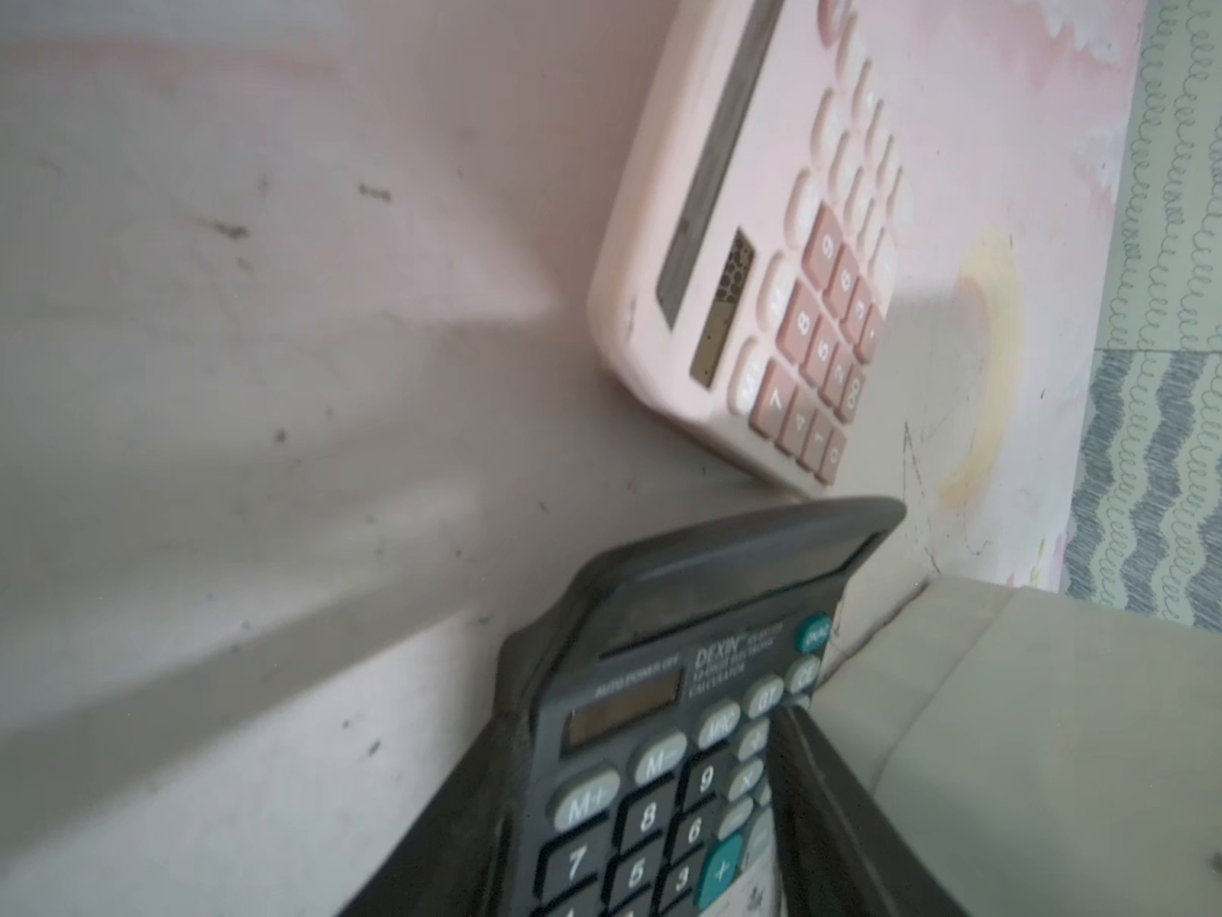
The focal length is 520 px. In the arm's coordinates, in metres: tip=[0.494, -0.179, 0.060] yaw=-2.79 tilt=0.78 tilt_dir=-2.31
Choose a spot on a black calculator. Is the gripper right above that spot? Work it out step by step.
Black calculator: pixel (599, 810)
Spot straight below the gripper: (608, 705)
Gap right in the picture ≈ 0.001 m
Gap up in the picture ≈ -0.026 m
Picture right, in the arm's axes = (cos(yaw), sin(yaw)) = (cos(-2.79), sin(-2.79)) = (-0.939, -0.344)
Picture up, in the arm's axes = (-sin(yaw), cos(yaw)) = (0.344, -0.939)
Move = gap right * picture right + gap up * picture up = 0.001 * (-0.939, -0.344) + (-0.026) * (0.344, -0.939) = (-0.010, 0.024) m
New position = tip + move = (0.494, -0.179) + (-0.010, 0.024) = (0.484, -0.155) m
Length of the move = sqrt((-0.010)^2 + 0.024^2) = 0.026 m
Lined up (within 0.02 m)? 0.026 >= 0.02, so no
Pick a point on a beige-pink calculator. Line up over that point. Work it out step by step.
Beige-pink calculator: pixel (747, 262)
Spot straight below the gripper: (608, 705)
Gap right in the picture ≈ 0.040 m
Gap up in the picture ≈ 0.086 m
Picture right, in the arm's axes = (cos(yaw), sin(yaw)) = (cos(-2.79), sin(-2.79)) = (-0.939, -0.344)
Picture up, in the arm's axes = (-sin(yaw), cos(yaw)) = (0.344, -0.939)
Move = gap right * picture right + gap up * picture up = 0.040 * (-0.939, -0.344) + 0.086 * (0.344, -0.939) = (-0.008, -0.095) m
New position = tip + move = (0.494, -0.179) + (-0.008, -0.095) = (0.486, -0.274) m
Length of the move = sqrt((-0.008)^2 + (-0.095)^2) = 0.095 m
Lined up before moving (within 0.02 m)? 0.095 >= 0.02, so no
